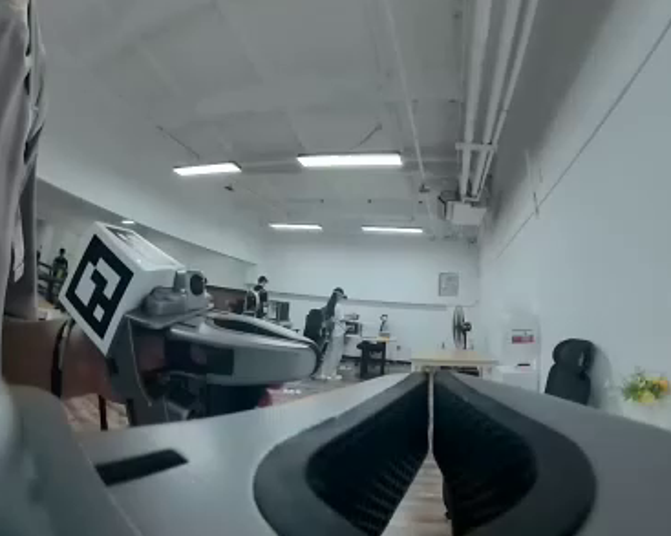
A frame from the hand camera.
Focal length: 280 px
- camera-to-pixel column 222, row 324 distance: 24 centimeters
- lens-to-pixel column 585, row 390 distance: 77 centimeters
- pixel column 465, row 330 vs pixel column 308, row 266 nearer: Pixel column 465, row 330
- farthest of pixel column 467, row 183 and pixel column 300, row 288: Pixel column 300, row 288
